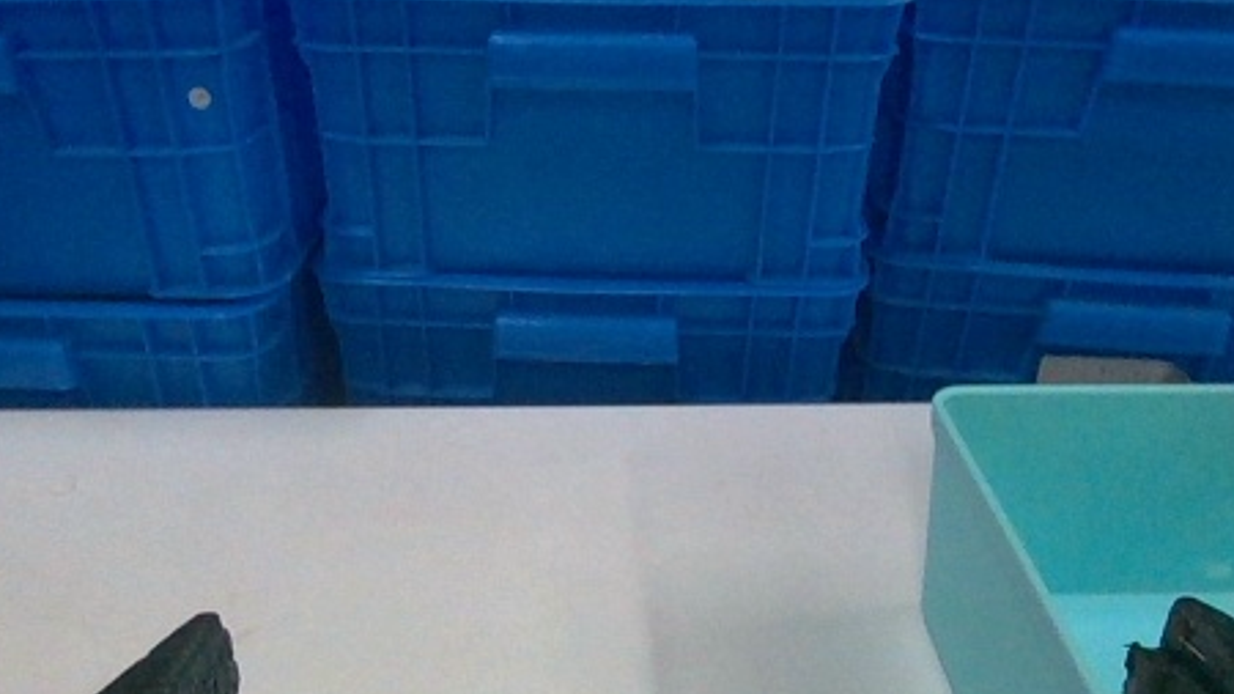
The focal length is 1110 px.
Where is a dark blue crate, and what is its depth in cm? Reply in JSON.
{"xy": [440, 338], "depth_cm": 64.3}
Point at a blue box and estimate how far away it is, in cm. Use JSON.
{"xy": [1079, 124], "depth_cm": 60.3}
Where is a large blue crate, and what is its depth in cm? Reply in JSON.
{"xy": [651, 124], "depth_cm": 57.4}
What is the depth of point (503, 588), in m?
0.480
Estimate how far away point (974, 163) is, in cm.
62.1
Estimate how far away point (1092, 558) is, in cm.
45.8
